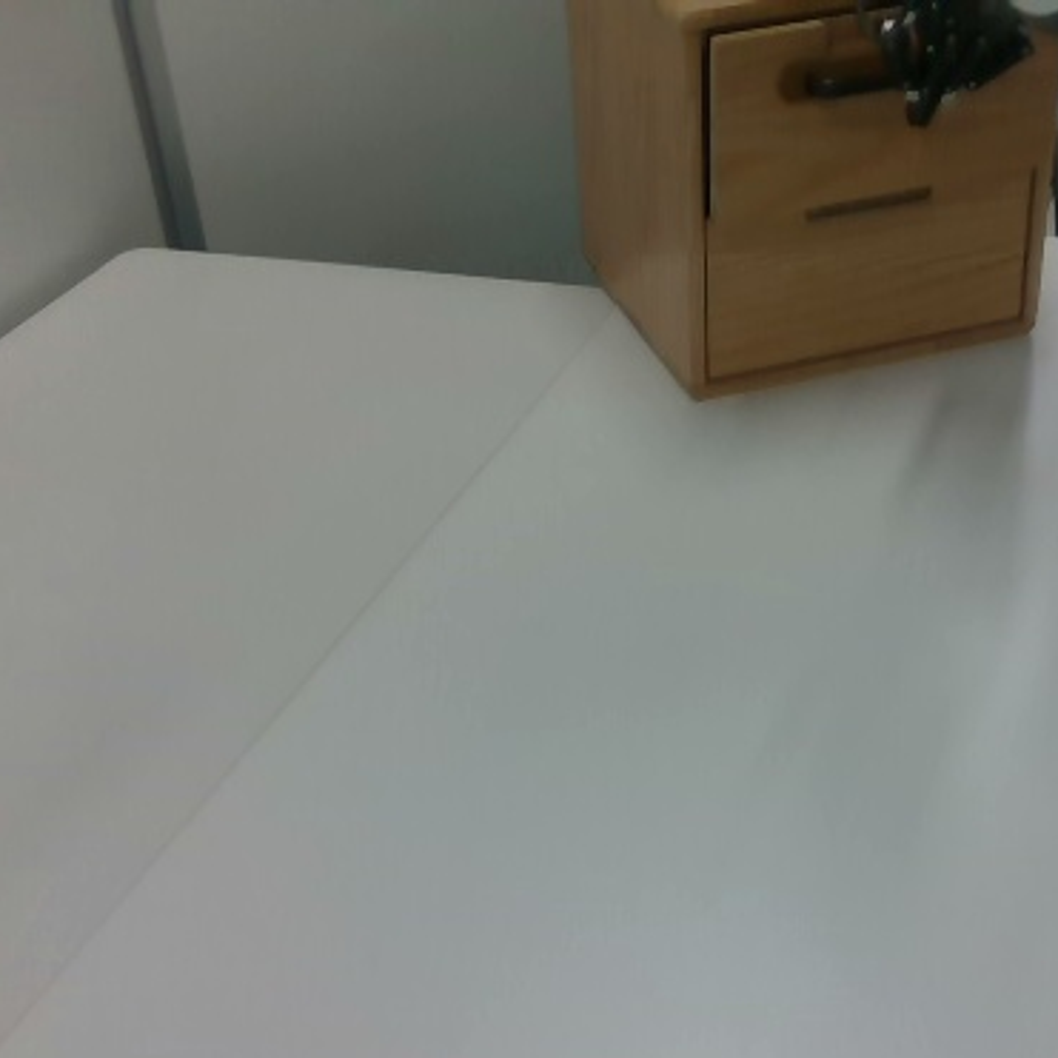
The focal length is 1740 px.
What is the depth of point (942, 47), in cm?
133.0
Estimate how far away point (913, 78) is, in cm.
136.8
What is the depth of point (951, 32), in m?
1.321
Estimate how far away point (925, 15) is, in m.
1.311
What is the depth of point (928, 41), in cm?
133.4
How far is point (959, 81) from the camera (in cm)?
137.8
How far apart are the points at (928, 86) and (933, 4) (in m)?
0.087
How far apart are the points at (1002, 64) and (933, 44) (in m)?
0.066
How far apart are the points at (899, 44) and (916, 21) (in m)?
0.023
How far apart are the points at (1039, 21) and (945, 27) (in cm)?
21.2
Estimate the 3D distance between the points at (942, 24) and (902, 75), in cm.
5.5
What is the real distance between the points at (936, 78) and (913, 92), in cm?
2.5
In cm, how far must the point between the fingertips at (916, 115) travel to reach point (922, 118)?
0.9
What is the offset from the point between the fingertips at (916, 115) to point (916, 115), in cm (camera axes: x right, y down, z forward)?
-0.3, 0.5, -1.5
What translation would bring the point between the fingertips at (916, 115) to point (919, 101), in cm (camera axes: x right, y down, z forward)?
-0.3, -0.3, -2.6
